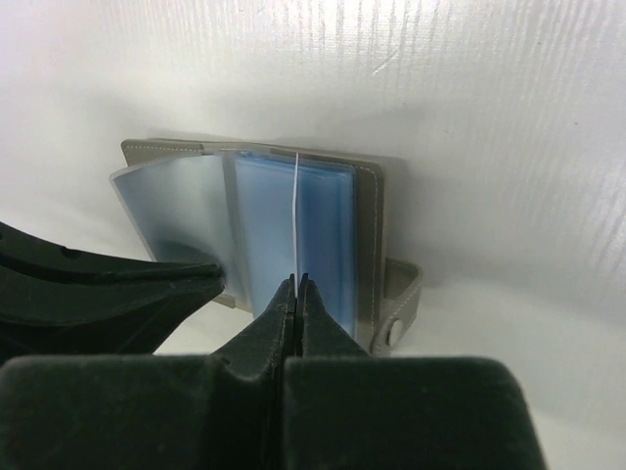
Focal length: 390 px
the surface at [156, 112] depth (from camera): 21.0 centimetres
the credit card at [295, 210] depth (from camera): 16.8 centimetres
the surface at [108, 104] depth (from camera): 22.8 centimetres
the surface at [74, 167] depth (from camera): 27.2 centimetres
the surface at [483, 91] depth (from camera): 13.0 centimetres
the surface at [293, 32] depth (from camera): 15.5 centimetres
